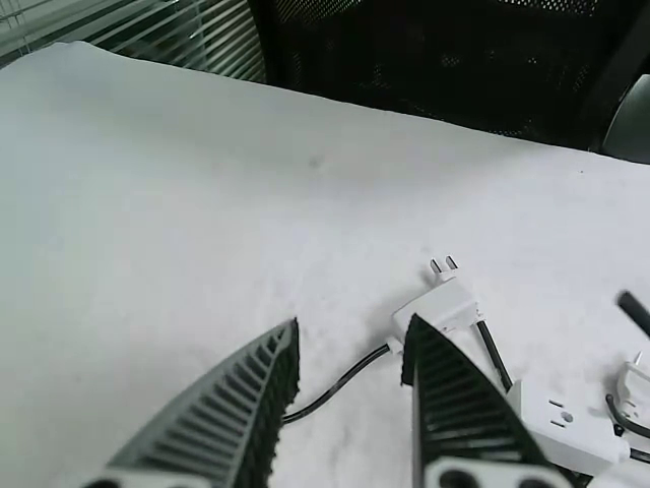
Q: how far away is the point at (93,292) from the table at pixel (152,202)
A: 7.2 centimeters
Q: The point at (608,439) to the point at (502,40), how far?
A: 33.8 centimeters
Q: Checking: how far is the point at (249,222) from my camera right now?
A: 29.5 centimeters
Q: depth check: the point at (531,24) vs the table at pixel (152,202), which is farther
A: the point at (531,24)
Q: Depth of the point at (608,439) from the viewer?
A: 19.9 centimeters
